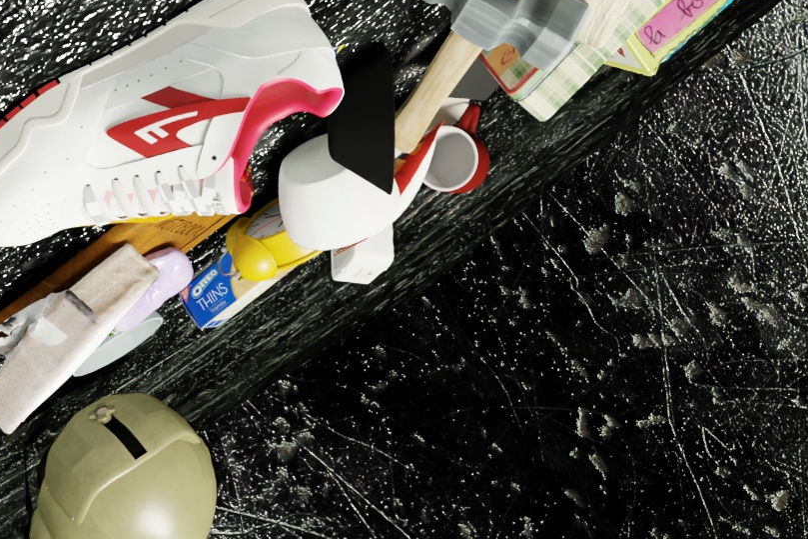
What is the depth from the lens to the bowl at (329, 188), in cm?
85.9
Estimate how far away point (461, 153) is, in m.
1.012
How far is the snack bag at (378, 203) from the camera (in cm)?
94.4
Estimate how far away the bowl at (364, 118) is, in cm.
77.8
